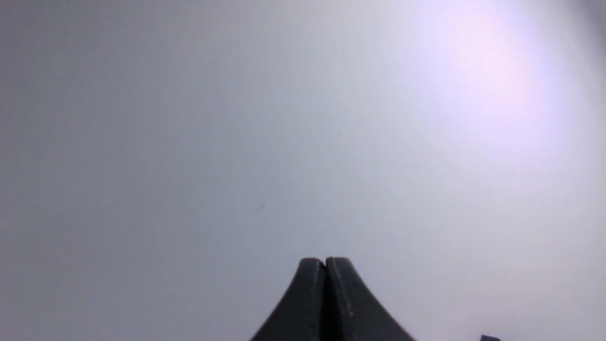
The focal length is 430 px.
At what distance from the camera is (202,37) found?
1.842 feet

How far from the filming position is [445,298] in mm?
562

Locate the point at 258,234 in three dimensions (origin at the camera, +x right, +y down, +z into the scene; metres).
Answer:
(-0.067, 0.069, 0.532)

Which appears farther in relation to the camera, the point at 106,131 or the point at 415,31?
the point at 415,31

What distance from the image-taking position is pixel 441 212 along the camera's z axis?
0.58 meters

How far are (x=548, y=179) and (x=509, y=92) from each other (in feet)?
0.45

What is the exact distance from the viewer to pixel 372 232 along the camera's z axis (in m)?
0.56

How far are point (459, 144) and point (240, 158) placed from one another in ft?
0.99

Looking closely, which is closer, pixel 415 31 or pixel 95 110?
pixel 95 110

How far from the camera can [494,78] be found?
627 mm

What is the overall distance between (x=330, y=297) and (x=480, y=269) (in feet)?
1.77

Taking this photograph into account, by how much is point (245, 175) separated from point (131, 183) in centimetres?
13.5

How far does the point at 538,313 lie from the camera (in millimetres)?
580

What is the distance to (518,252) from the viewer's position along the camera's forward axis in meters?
0.59

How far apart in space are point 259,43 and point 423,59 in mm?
232

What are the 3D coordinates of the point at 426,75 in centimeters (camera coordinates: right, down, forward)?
(16.2, -14.6, 60.9)

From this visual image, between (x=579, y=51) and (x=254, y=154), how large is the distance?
522 mm

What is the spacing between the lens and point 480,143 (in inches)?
23.90

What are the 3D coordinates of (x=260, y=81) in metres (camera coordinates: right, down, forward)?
(-0.068, -0.128, 0.565)

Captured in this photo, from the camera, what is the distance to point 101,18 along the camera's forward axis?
1.777 feet
